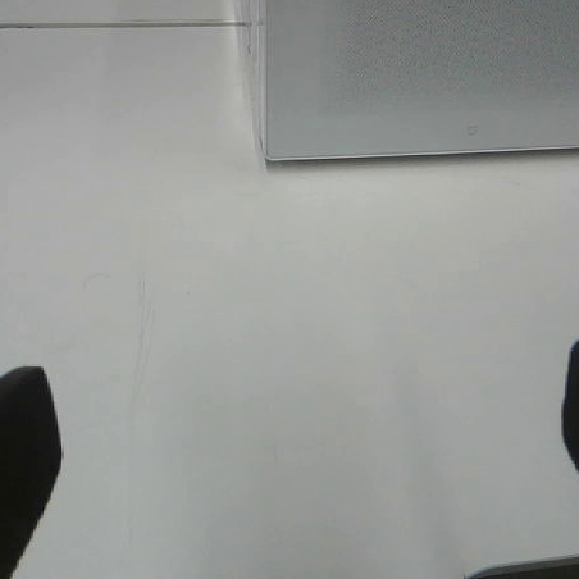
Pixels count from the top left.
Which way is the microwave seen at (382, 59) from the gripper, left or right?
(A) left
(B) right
B
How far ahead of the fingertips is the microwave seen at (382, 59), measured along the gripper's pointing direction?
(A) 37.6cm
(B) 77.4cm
A
